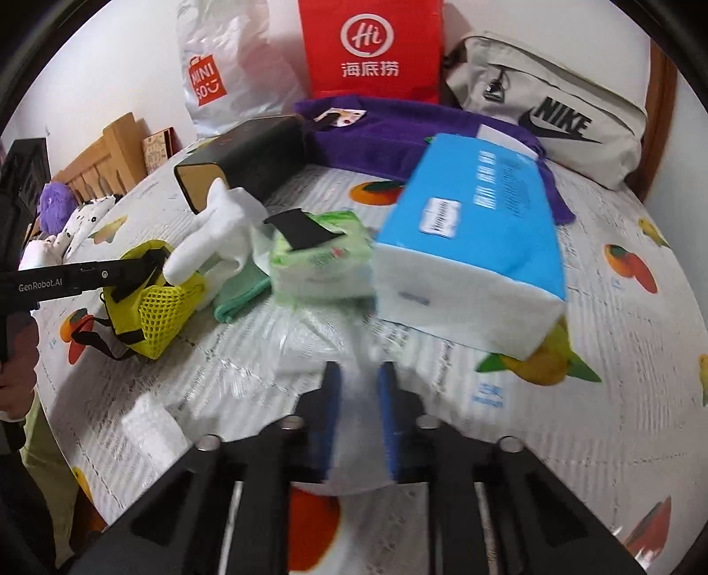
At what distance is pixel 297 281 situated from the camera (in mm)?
132

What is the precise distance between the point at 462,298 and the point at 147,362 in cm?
19.0

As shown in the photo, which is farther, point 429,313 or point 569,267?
point 569,267

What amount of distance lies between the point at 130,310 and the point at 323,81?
0.468 m

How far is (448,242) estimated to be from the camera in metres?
0.103

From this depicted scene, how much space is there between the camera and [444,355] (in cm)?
13.3

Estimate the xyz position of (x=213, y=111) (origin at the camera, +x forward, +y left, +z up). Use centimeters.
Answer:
(35.9, 27.2, 35.1)

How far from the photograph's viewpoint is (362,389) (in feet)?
0.404

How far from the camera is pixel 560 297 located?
0.088 m

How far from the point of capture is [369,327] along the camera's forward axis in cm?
14.6

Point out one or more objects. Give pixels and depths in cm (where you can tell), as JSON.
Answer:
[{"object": "folded green cloth", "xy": [239, 296], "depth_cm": 15.3}, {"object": "blue tissue box", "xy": [473, 247], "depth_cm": 10.1}, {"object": "purple plush", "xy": [55, 204]}, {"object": "grey Nike bag", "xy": [552, 115], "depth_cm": 24.4}, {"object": "red Haidilao bag", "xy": [371, 48]}, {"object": "purple towel", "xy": [398, 132], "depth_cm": 31.9}]

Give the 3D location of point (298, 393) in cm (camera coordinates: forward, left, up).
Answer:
(12.5, 3.0, -4.5)

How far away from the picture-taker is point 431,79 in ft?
1.039

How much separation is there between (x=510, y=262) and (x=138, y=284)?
22.4 centimetres

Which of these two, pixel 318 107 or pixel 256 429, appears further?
pixel 318 107

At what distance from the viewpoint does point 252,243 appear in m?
0.161

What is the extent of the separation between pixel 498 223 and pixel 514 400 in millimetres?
86

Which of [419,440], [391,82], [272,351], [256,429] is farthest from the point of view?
[391,82]
